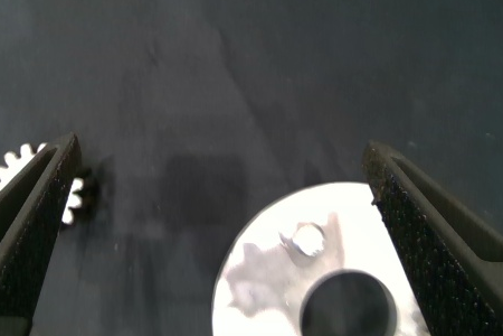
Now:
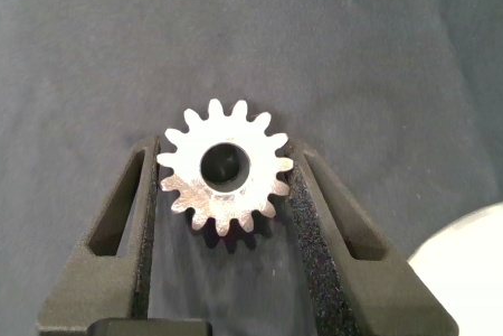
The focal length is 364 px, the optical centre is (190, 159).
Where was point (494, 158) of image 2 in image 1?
[285, 162]
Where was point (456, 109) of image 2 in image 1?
[251, 129]
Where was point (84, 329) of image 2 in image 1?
on the gripper
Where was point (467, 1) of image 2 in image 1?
[245, 52]
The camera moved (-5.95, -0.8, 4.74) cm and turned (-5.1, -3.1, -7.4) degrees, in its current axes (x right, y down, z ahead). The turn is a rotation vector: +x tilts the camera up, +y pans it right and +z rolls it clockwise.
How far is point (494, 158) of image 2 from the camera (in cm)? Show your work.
Match in image 1: (285, 162)
Lens distortion: small
Without the rotation = (285, 162) rotated by (5.1, 3.1, 7.4) degrees = (307, 143)
Shift in x = 307 - 494 = -187 px
Pixels from centre = 307 - 190 = 117 px
Depth = (focal length * move right - pixels from centre * move ahead) / shift = (364 * (-5.95) - 117 * 4.74) / (-187) = (-2165.8 - 554.58) / (-187) = -2720.38 / (-187) = 14.5 cm
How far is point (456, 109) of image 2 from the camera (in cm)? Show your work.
Match in image 1: (251, 129)
Lens distortion: small
Without the rotation = (251, 129) rotated by (5.1, 3.1, 7.4) degrees = (278, 105)
Shift in x = 278 - 456 = -178 px
Pixels from centre = 278 - 190 = 88 px
Depth = (focal length * move right - pixels from centre * move ahead) / shift = (364 * (-5.95) - 88 * 4.74) / (-178) = (-2165.8 - 417.12) / (-178) = -2582.92 / (-178) = 14.5 cm
